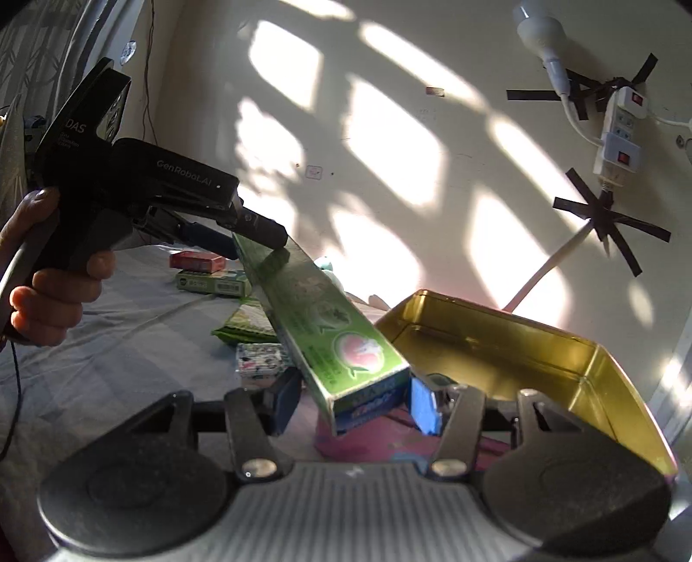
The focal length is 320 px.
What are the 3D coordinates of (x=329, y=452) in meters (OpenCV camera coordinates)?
(-0.018, 0.115, 0.220)

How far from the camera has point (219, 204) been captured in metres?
0.155

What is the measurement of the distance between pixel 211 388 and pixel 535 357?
16.89 inches

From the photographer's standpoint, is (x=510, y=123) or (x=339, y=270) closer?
(x=510, y=123)

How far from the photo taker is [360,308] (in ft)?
1.785

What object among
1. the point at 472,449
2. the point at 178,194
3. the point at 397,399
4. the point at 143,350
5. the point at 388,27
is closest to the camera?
the point at 472,449

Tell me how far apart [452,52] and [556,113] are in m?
0.193

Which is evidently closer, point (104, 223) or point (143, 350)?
point (104, 223)

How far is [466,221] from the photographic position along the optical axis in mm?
471

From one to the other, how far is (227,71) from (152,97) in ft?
0.957

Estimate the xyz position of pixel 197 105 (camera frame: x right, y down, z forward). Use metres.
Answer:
(-0.382, -0.469, 0.614)

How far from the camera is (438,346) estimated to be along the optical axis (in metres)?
0.440

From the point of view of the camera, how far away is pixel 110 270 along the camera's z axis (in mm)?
147

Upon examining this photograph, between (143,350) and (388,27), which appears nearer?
(143,350)

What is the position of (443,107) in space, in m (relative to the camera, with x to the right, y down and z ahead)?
(0.141, -0.302, 0.433)

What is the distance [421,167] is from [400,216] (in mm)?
88

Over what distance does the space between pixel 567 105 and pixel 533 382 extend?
15.17 inches

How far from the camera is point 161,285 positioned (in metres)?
0.468

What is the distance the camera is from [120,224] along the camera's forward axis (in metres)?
0.148

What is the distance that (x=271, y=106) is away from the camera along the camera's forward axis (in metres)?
0.545

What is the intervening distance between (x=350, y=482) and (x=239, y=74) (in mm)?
766

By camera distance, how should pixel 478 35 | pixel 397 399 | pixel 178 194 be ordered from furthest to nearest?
pixel 478 35 > pixel 178 194 > pixel 397 399

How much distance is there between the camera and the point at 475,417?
76 millimetres
